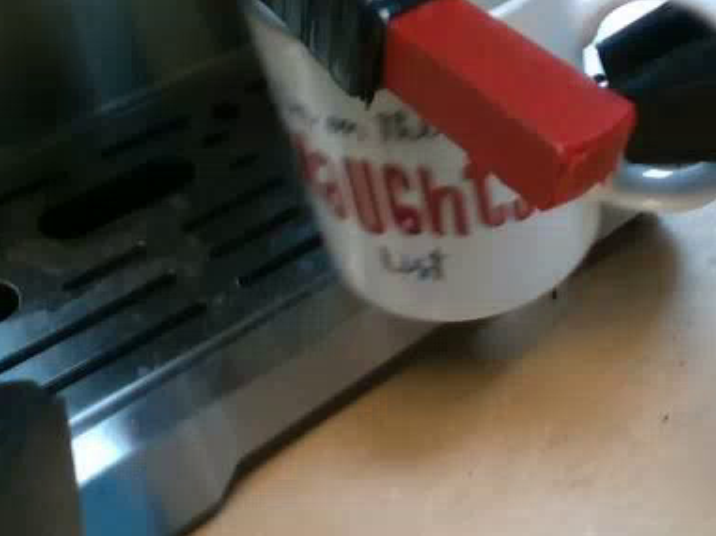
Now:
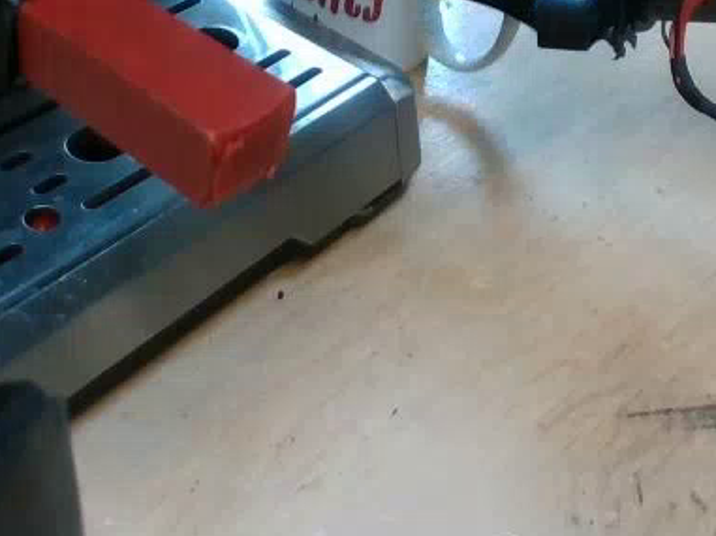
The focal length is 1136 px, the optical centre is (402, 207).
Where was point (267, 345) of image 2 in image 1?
[541, 342]
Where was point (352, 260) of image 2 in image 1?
[625, 266]
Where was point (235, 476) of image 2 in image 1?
[510, 465]
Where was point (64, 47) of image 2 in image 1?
[426, 62]
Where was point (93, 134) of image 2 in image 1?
hidden
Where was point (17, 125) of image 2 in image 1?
hidden
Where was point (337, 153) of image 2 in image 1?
hidden
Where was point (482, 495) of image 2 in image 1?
out of view
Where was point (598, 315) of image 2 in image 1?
out of view
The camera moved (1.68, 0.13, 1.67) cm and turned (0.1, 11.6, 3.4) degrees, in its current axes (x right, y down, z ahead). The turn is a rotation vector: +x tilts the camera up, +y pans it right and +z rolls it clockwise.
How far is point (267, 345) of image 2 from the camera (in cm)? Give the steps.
Same point in image 1: (541, 342)
Lens distortion: small
With the camera's turn undone = (541, 342) rotated by (-0.1, -11.6, -3.4) degrees = (318, 342)
Disparity in x = 318 − 267 = 51 px
Pixels from centre = 318 − 402 = -84 px
Depth = (focal length × move right − pixels from centre × move ahead) ÷ disparity = (1136 × 1.68 − (-84) × 1.67) ÷ 51 = (1908.48 − (-140.28)) ÷ 51 = 2048.76 ÷ 51 = 40.2 cm
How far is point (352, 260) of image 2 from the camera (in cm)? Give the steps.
Same point in image 1: (625, 266)
Lens distortion: small
With the camera's turn undone = (625, 266) rotated by (-0.1, -11.6, -3.4) degrees = (395, 261)
Disparity in x = 395 − 352 = 43 px
Pixels from centre = 395 − 402 = -7 px
Depth = (focal length × move right − pixels from centre × move ahead) ÷ disparity = (1136 × 1.68 − (-7) × 1.67) ÷ 43 = (1908.48 − (-11.69)) ÷ 43 = 1920.17 ÷ 43 = 44.7 cm
